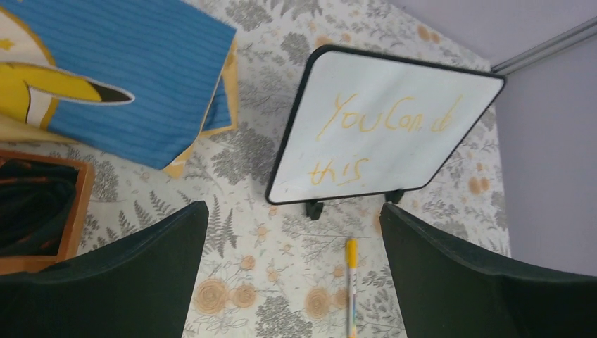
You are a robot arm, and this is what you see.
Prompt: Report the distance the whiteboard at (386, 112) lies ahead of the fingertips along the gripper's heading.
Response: 19.4 centimeters.

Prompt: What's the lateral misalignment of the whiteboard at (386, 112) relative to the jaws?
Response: Right: 10.1 centimeters.

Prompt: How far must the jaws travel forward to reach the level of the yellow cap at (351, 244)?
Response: 12.6 centimeters.

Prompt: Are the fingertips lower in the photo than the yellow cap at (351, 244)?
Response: No.

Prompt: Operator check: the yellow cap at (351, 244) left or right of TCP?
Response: Right.

